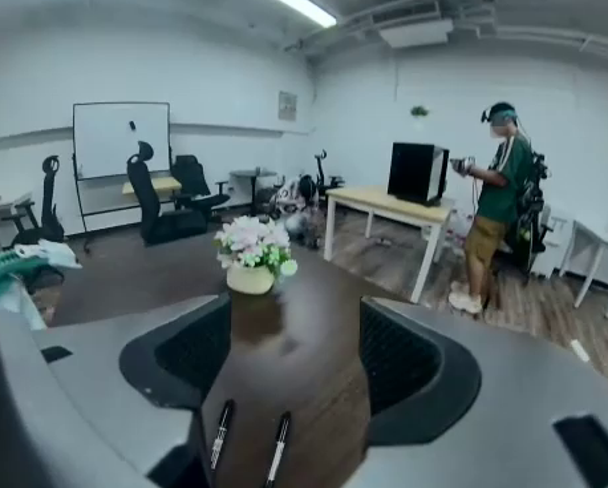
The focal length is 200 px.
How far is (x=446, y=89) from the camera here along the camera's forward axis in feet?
6.408

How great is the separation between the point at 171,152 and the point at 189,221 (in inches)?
61.83

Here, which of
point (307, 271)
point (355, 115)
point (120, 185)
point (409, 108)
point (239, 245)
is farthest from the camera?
point (355, 115)

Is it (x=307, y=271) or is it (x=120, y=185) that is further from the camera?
(x=120, y=185)

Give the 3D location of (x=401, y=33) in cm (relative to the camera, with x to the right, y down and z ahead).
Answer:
(139.0, -270.9, 162.9)

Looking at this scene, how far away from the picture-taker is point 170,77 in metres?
1.819

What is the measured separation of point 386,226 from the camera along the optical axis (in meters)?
3.032

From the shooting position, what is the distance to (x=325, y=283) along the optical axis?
0.588 m

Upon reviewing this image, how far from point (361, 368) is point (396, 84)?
3658mm

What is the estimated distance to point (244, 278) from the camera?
1.646 ft

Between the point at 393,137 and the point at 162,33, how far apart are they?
384.3cm

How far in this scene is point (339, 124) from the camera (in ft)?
10.964

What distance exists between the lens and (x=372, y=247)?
2421 millimetres

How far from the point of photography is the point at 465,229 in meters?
2.196

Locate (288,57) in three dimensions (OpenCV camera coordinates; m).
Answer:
(-0.260, -3.485, 2.778)

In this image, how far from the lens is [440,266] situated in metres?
2.021

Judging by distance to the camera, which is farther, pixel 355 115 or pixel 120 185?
pixel 355 115

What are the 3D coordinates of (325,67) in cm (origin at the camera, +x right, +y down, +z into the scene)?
(49.5, -352.2, 306.6)

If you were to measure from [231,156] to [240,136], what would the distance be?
0.384 m

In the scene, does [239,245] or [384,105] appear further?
[384,105]

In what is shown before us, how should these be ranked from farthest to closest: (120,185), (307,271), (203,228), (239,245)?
(120,185) → (203,228) → (307,271) → (239,245)

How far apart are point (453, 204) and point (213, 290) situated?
2044 mm

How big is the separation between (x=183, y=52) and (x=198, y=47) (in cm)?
24.7
